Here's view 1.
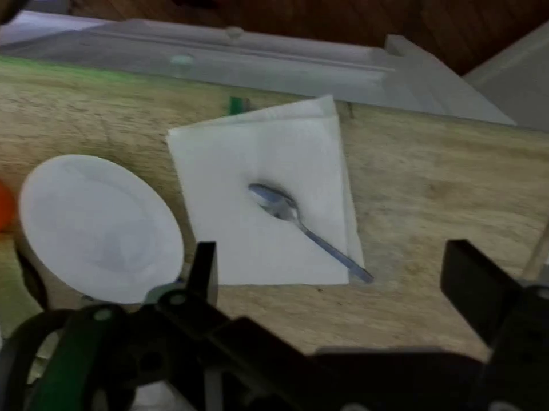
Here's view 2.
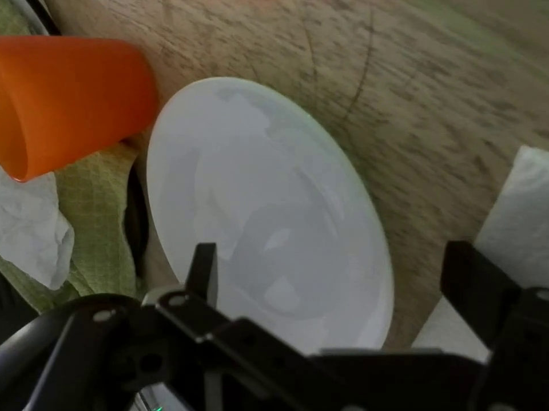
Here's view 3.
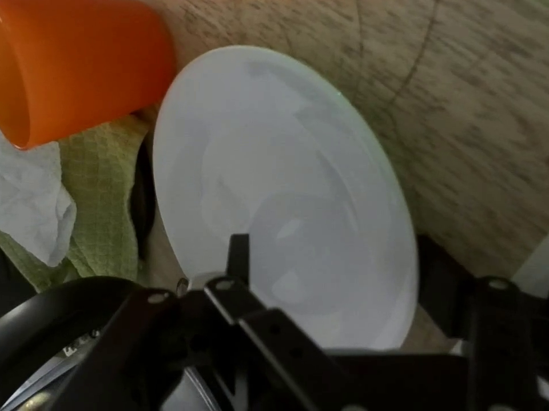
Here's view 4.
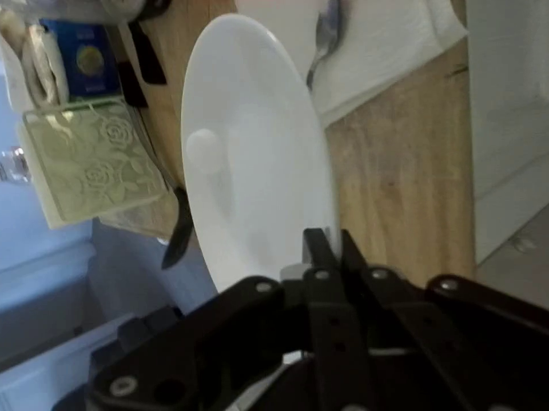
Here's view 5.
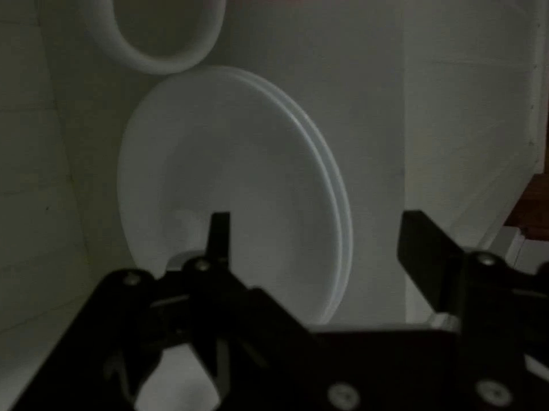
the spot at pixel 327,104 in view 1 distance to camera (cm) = 34
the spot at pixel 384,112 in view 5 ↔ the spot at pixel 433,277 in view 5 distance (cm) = 9
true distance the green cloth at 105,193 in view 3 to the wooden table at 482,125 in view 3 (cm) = 25
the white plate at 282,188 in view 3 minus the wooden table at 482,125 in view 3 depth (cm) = 7
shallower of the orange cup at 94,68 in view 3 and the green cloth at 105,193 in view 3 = orange cup
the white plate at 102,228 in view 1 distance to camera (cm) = 41
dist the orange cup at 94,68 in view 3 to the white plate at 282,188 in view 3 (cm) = 10
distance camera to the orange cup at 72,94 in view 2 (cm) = 21
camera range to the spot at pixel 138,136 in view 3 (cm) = 26
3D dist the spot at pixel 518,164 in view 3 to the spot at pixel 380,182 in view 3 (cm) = 5
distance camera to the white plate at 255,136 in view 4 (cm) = 21
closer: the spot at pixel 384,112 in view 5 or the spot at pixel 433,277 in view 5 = spot at pixel 433,277 in view 5
